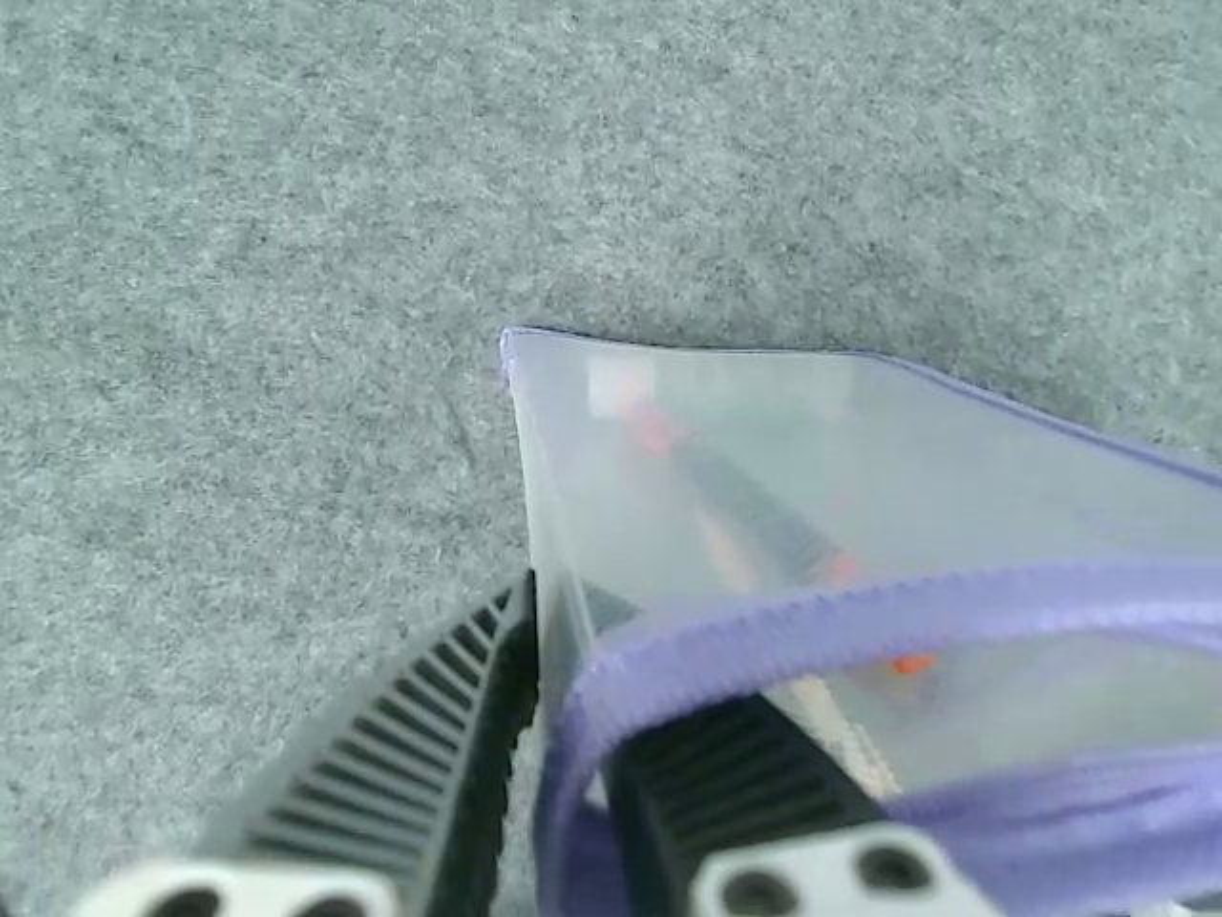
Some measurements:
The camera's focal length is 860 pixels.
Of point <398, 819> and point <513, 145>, point <513, 145> is lower.
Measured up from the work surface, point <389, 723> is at 179 mm.
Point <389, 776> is 187 mm above the work surface.
